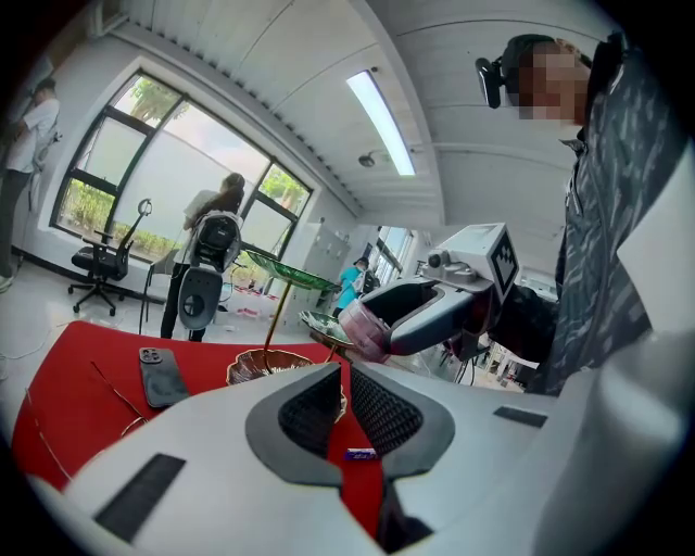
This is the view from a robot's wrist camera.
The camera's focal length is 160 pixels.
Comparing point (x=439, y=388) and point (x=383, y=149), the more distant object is point (x=383, y=149).
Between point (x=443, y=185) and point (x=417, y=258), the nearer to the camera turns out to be point (x=443, y=185).
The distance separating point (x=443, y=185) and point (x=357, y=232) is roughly 2.22 meters.
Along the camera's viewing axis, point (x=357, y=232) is 3.89 meters out.
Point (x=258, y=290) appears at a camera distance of 2.65 meters.
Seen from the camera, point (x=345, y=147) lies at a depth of 2.02 meters.
